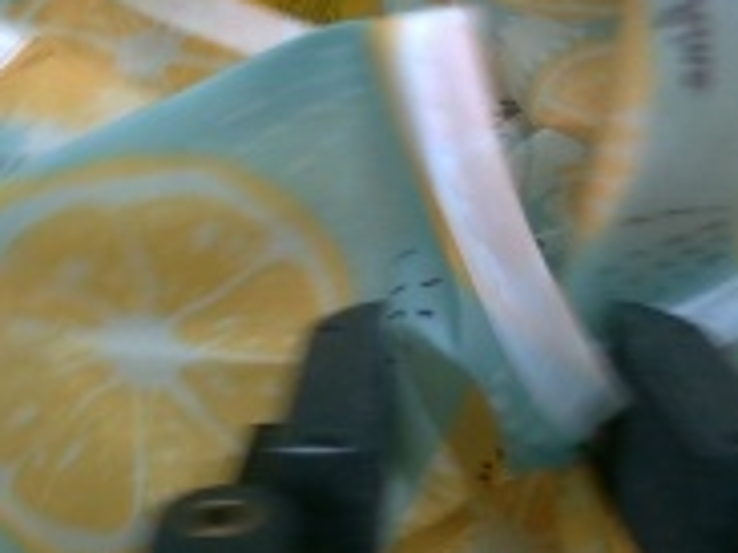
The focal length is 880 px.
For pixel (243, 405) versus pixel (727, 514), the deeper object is pixel (243, 405).
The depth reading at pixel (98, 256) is 120 mm.
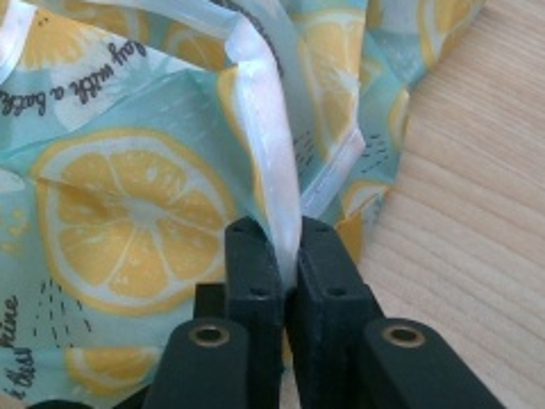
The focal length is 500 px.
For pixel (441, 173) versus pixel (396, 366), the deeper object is pixel (441, 173).
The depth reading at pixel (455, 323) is 135 mm.
